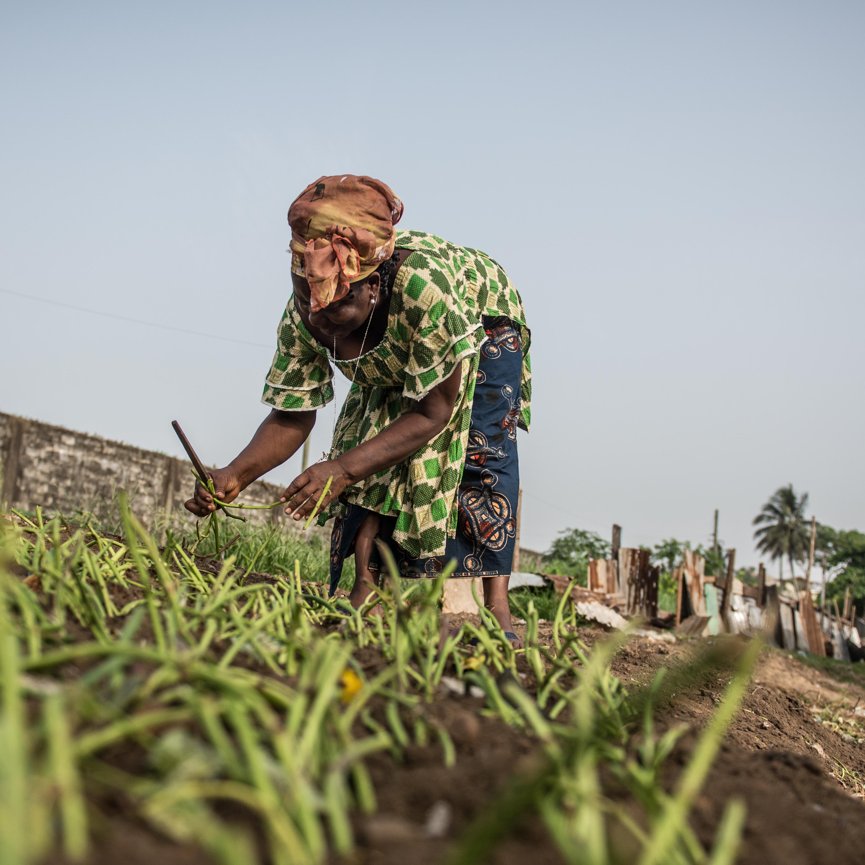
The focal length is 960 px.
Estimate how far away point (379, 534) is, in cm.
214.8
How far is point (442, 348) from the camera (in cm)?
192.5
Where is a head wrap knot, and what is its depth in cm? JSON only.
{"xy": [341, 233], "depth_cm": 180.3}
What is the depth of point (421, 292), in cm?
192.1
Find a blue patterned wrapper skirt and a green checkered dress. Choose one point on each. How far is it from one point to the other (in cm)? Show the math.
Blue patterned wrapper skirt: pixel (475, 482), depth ≈ 212.5 cm
Green checkered dress: pixel (404, 379), depth ≈ 200.8 cm
Gap across the image ≈ 27.5 cm
Depth gap = 212.5 - 200.8 = 11.7 cm
Distance = sqrt(gap across the image^2 + depth gap^2) = sqrt(27.5^2 + 11.7^2) = 29.9 cm
